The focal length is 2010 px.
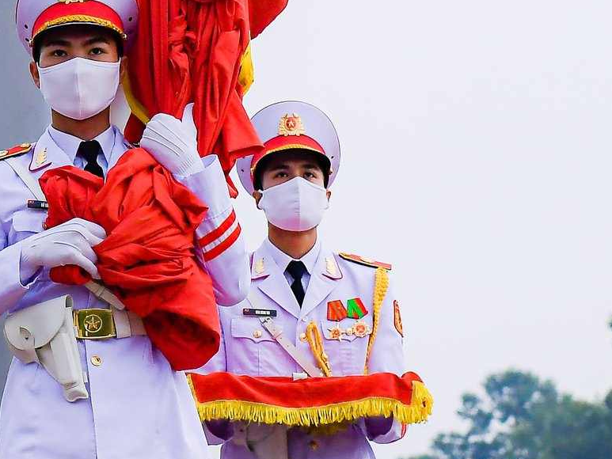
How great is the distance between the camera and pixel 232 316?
6.32 m

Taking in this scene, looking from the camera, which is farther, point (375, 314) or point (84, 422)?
point (375, 314)

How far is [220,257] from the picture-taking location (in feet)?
16.7

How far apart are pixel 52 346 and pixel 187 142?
624 millimetres

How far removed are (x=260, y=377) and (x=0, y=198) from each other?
1.13 meters

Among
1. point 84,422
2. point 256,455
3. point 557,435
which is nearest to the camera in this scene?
point 84,422

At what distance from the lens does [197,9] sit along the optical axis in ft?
20.8

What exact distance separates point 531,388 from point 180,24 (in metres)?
57.4

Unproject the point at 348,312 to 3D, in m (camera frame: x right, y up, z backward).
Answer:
(0.13, -0.26, -6.33)

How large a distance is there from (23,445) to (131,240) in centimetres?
57

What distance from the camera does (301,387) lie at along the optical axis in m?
5.86

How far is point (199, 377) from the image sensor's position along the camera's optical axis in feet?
19.0

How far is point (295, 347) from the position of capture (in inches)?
248

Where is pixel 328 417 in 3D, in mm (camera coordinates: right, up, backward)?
(67, -548, -5847)

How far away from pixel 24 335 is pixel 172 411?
0.42 m

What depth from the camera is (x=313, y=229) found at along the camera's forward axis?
6497mm

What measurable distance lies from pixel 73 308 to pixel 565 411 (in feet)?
147

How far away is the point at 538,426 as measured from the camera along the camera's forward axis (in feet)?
179

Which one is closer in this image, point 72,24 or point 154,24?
point 72,24

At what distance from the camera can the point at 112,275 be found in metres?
4.91

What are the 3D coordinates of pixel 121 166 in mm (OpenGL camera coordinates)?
(-465, 159, -5050)

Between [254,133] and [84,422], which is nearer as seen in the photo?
[84,422]

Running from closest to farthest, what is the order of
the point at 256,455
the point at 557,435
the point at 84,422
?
the point at 84,422 → the point at 256,455 → the point at 557,435
